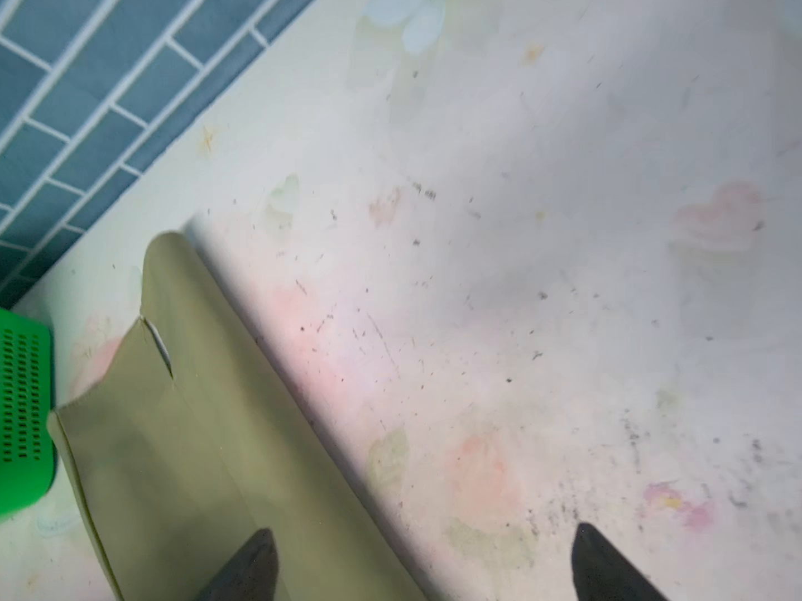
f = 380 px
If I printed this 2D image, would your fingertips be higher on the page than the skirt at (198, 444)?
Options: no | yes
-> no
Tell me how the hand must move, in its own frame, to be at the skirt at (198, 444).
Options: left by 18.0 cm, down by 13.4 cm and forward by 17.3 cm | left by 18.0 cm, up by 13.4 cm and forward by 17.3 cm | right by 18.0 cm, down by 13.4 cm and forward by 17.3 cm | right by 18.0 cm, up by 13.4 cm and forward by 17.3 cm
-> left by 18.0 cm, down by 13.4 cm and forward by 17.3 cm
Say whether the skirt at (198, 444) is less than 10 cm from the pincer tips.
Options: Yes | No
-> No
